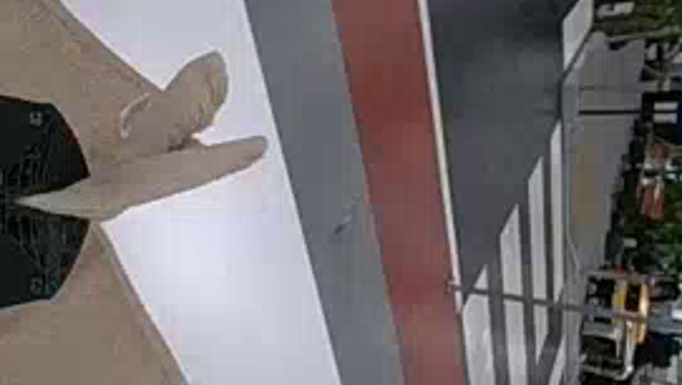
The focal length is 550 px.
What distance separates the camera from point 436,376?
354.8 cm

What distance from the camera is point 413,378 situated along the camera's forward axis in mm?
3274

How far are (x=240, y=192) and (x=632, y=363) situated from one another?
811.3 cm

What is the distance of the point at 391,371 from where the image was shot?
9.861ft

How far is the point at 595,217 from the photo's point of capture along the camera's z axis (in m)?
8.142

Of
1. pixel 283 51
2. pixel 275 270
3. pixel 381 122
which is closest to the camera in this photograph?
pixel 275 270

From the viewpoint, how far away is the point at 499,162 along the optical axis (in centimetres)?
426.6

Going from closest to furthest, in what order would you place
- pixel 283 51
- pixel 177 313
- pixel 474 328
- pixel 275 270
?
pixel 177 313 → pixel 275 270 → pixel 283 51 → pixel 474 328

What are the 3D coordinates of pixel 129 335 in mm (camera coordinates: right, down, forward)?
(-163, 111, 401)

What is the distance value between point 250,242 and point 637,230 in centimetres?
1017.3

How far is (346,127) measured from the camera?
2.404 meters

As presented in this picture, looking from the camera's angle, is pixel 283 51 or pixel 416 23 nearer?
pixel 283 51

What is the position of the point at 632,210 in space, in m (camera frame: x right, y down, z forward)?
(4.836, 0.300, 9.749)

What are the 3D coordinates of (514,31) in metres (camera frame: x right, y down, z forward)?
(1.327, -1.249, 4.435)

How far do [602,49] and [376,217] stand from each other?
20.563 feet

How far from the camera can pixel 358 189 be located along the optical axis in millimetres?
2538

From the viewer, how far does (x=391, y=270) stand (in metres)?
2.910

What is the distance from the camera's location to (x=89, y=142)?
36.9cm

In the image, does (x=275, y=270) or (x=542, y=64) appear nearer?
(x=275, y=270)

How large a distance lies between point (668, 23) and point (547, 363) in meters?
4.601

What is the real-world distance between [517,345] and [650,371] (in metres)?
3.710

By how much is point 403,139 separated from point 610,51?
6.394 metres

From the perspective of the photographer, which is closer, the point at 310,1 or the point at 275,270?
the point at 275,270
